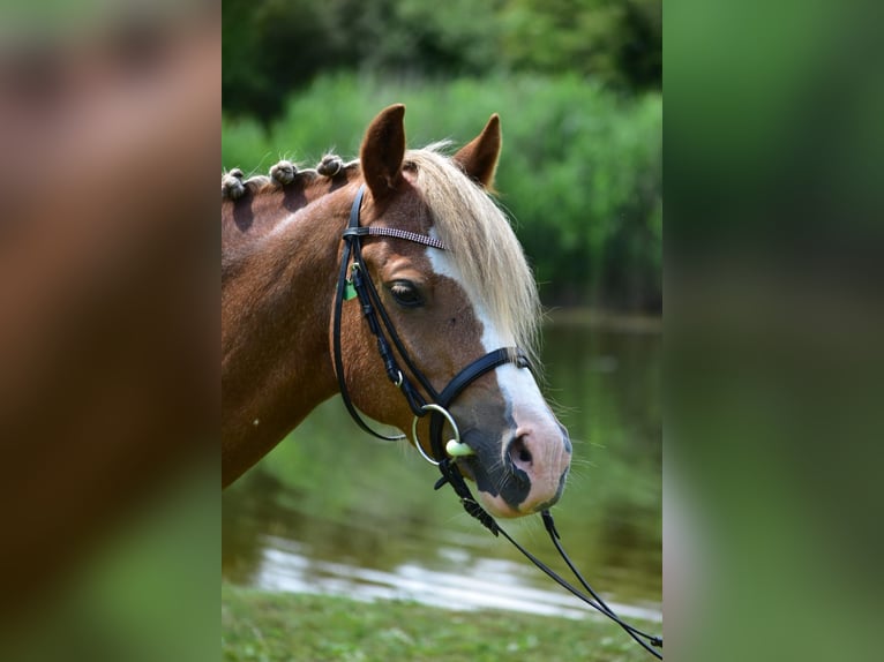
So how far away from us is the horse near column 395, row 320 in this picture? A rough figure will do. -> 2.0 m
